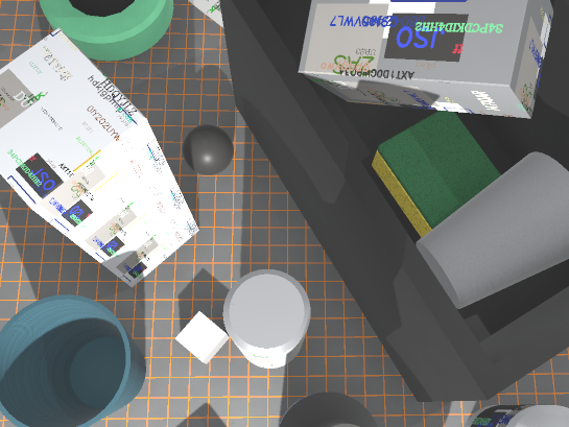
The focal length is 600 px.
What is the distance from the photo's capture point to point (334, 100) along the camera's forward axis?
54.9cm

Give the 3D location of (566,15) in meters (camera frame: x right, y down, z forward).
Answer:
(0.183, -0.129, 0.389)

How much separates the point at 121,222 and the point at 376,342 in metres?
0.226

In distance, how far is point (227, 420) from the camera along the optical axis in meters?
0.466

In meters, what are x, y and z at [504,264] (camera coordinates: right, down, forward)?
(0.150, 0.035, 0.401)

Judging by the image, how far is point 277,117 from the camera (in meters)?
0.426

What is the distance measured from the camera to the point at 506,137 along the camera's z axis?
51.9 centimetres

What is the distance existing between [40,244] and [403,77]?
1.105ft

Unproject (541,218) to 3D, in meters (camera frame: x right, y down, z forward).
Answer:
(0.172, 0.003, 0.395)

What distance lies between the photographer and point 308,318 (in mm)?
360

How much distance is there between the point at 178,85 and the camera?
55.5 centimetres

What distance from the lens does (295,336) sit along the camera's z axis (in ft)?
1.164

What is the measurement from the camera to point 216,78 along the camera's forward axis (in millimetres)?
558

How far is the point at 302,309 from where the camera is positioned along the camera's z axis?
14.13 inches
